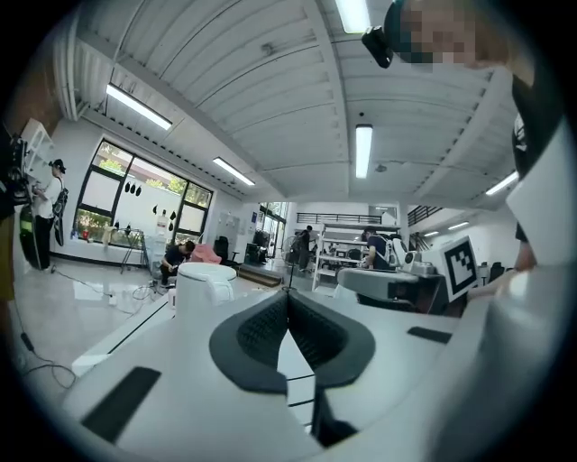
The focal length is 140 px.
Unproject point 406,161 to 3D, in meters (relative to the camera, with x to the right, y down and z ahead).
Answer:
(2.160, -1.192, 1.851)

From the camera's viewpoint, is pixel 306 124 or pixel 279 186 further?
pixel 279 186

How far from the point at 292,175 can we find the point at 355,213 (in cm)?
393.6

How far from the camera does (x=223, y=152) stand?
8.333ft

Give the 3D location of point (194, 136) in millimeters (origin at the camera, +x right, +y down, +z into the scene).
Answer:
(-1789, -1741, 2038)

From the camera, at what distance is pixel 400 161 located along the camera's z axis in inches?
74.93

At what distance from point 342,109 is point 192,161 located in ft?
11.675

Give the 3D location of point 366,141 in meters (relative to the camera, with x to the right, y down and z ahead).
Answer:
(0.976, -1.052, 1.369)

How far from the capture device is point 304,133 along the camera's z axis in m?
1.867

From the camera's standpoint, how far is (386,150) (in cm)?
178.7

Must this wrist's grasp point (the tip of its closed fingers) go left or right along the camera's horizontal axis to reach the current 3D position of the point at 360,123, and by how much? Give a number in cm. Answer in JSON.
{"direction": "right", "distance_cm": 99.2}

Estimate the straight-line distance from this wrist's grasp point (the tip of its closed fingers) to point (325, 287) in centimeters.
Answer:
367.9

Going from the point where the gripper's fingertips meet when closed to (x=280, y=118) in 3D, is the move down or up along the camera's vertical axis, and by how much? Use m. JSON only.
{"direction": "up", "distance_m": 1.599}

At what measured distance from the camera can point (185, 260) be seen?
222.6cm

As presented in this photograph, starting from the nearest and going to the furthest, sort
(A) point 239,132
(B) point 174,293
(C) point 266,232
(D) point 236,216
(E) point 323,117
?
(B) point 174,293 < (E) point 323,117 < (A) point 239,132 < (D) point 236,216 < (C) point 266,232

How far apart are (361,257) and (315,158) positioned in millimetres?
2342

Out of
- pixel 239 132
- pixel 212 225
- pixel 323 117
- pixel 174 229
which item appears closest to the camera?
pixel 323 117

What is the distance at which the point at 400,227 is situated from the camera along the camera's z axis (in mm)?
2700

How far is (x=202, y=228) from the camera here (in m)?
3.938

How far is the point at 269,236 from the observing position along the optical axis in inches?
221.06

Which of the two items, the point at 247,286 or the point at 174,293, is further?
the point at 247,286

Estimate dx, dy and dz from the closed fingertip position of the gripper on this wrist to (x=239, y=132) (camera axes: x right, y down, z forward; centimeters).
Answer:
(-81.6, -166.1, 186.0)

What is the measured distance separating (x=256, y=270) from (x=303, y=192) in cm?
274.1

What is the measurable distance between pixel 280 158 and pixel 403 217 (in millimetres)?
3289

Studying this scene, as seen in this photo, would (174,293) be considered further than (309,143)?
No

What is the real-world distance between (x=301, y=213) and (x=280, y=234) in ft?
4.282

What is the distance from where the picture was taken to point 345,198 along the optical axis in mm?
3525
